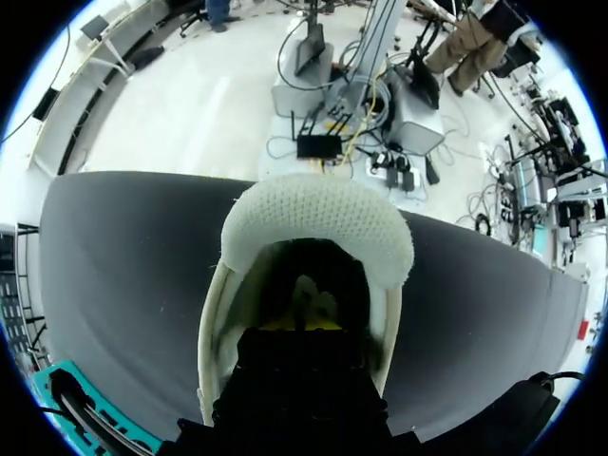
Q: The point at (435,183) — depth?
A: Close to 93.3 cm.
Q: Estimate the true distance between the point at (289,67) and the point at (304,75).
A: Estimated: 8.7 cm.
Q: Estimate the distance from the camera to the point at (376,356).
A: 7.0 cm, roughly.
Q: which is nearer, the point at (304,75) or the point at (181,298)
A: The point at (181,298) is in front.
Q: Would you say the point at (453,126) lies more than 200 cm from where the camera is?
A: no
Q: How far does the point at (289,67) lie from the point of view of this shot?
A: It's roughly 62.9 cm from the lens.
Q: Measure the straight-line distance from the point at (376,356) to the point at (453,126).
A: Straight line: 162.2 cm.
